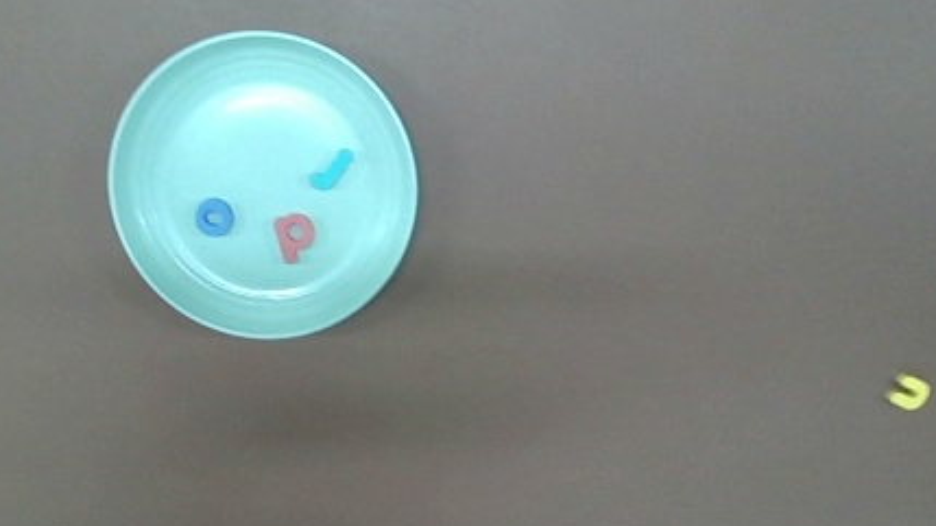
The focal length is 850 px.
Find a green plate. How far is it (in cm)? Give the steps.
Pixel: (262, 166)
Edges: (110, 184), (415, 184)
Apparent size = 415 - 110 = 305 px
Actual size ≈ 19.5 cm
Distance from the camera = focal length * actual size / apparent size = 850 * 19.5 / 305 = 54.3 cm
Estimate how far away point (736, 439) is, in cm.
62.9
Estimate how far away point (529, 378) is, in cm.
61.0
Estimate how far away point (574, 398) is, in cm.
61.5
